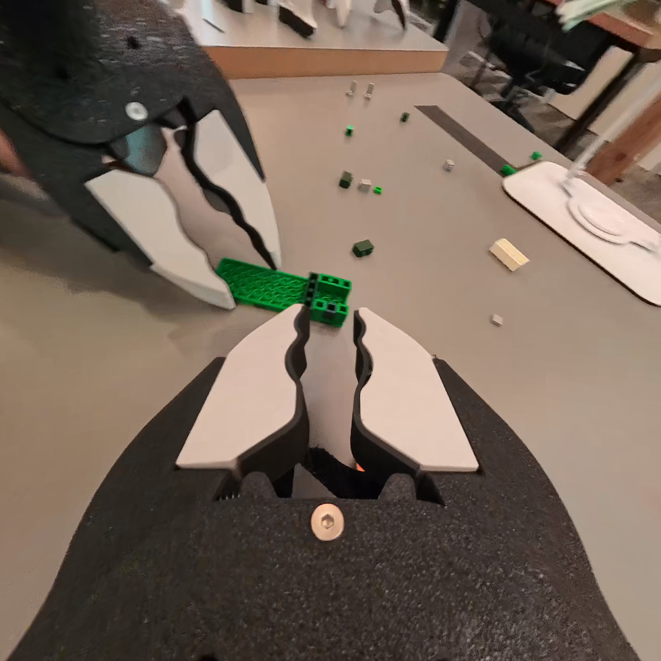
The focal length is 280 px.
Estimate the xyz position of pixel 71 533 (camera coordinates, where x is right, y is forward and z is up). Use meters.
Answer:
(-0.113, 0.121, -0.088)

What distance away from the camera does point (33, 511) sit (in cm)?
12.2

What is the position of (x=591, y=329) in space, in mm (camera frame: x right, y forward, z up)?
(243, 259, 0)

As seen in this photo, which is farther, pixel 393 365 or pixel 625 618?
pixel 625 618

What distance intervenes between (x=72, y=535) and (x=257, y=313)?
13.9 centimetres

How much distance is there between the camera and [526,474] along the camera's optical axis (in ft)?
0.200

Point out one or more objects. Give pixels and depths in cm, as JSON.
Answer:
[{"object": "white board", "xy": [590, 229], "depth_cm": 33.5}, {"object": "plate", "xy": [264, 286], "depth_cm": 20.0}]

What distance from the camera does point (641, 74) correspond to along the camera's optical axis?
2293mm

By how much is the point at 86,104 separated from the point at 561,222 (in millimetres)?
442

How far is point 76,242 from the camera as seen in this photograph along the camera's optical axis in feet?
0.626

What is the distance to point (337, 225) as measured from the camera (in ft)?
0.843

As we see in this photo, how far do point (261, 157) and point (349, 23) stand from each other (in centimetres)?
39.1

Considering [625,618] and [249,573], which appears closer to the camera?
[249,573]

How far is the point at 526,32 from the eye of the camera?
1188mm

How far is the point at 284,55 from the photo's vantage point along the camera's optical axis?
36.2cm

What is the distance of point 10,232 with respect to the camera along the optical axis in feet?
0.602

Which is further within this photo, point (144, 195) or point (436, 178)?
point (436, 178)

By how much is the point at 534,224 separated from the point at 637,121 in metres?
2.232
